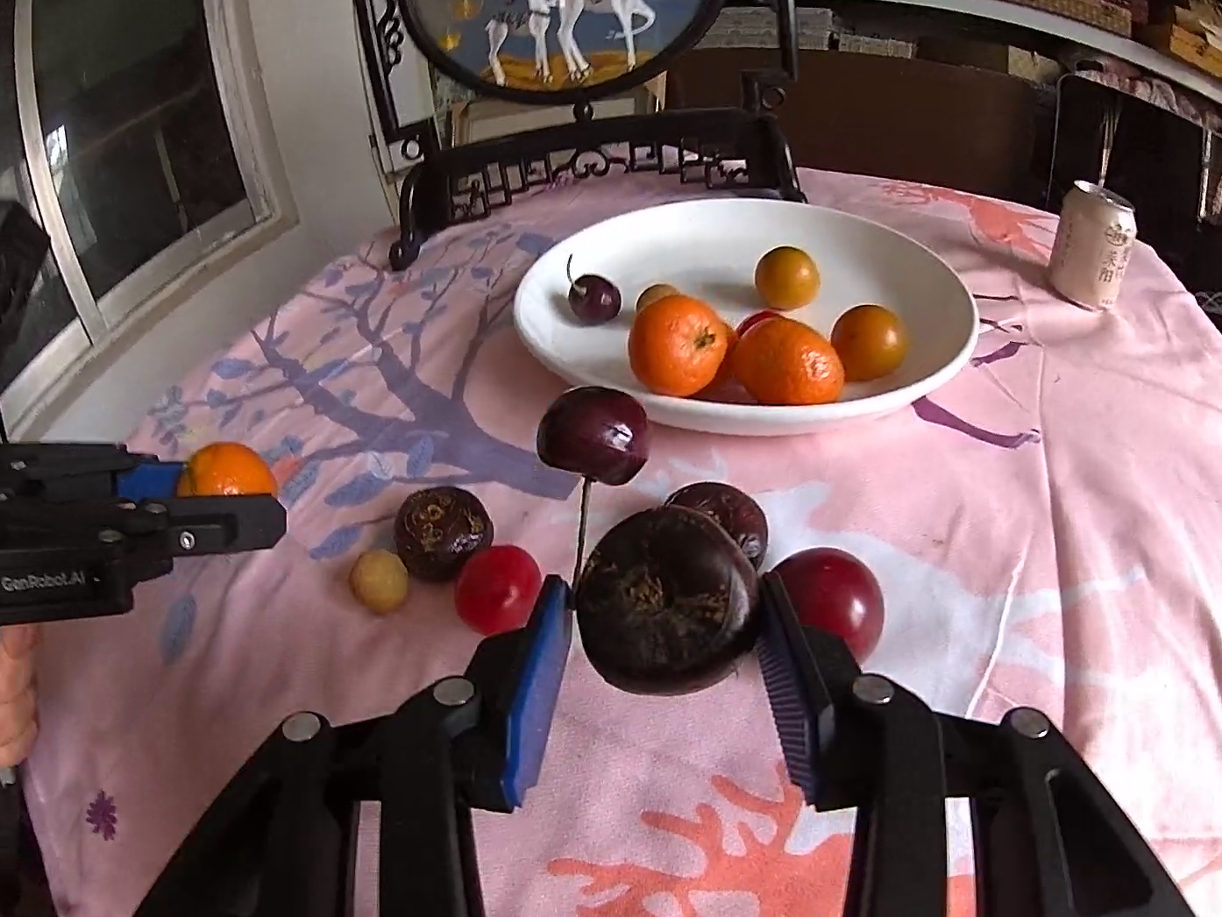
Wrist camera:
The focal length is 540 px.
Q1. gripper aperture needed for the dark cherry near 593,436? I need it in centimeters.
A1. 3.0

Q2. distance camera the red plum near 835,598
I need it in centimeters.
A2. 14.0

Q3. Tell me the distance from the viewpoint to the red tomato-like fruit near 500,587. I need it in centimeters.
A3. 16.5

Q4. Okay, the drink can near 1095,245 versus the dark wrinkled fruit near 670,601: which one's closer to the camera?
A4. dark wrinkled fruit

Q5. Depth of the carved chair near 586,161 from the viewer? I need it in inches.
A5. 18.4

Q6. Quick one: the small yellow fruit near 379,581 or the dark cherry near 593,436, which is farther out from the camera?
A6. small yellow fruit

